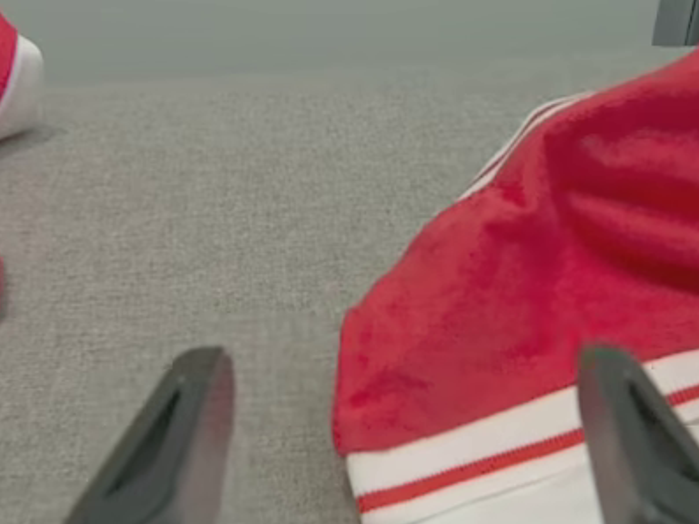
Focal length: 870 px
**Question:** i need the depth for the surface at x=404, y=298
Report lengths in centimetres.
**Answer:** 18.5 cm

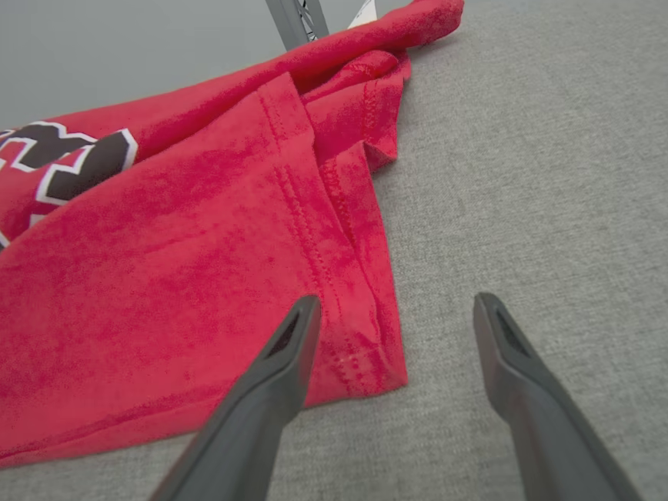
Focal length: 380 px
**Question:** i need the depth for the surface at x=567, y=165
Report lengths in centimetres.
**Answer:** 13.7 cm

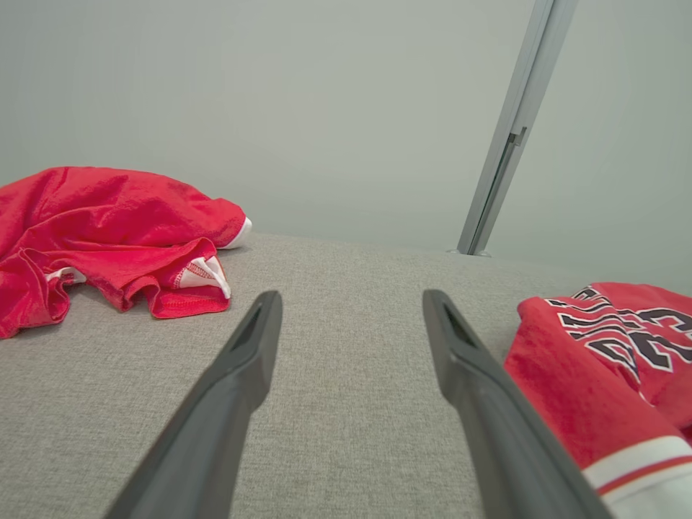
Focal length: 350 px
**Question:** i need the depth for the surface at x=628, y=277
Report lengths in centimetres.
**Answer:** 76.7 cm

